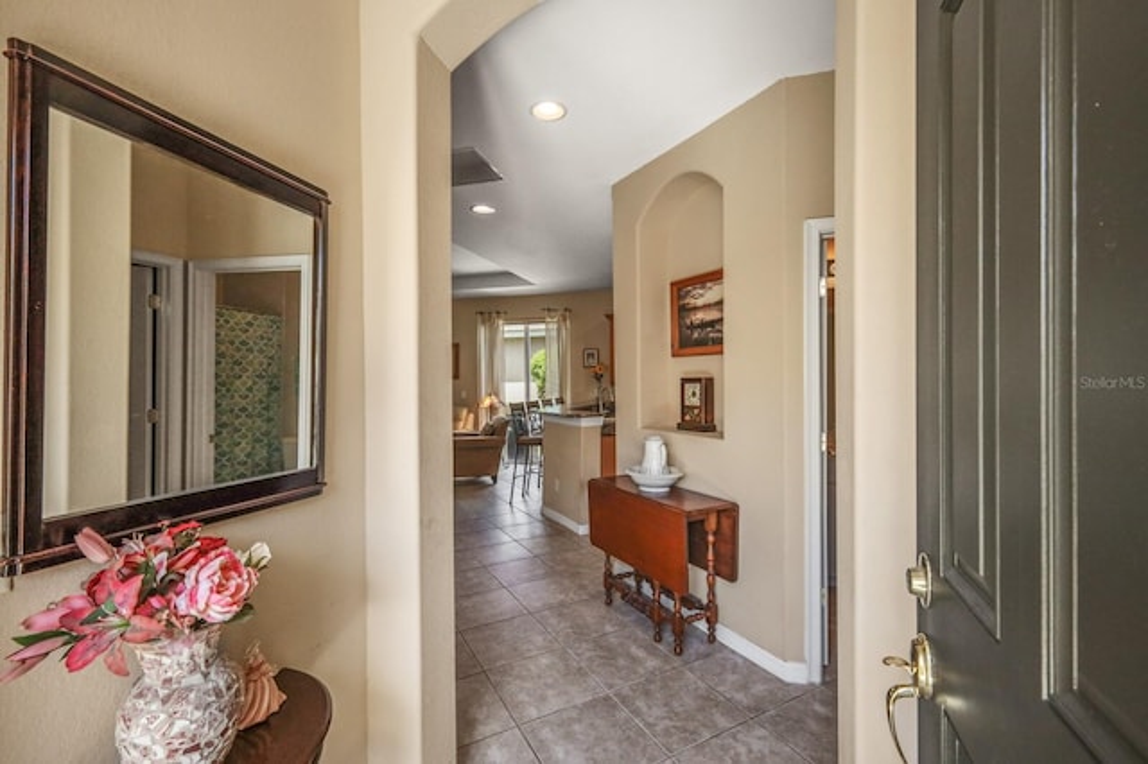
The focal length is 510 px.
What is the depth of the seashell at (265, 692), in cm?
104.3
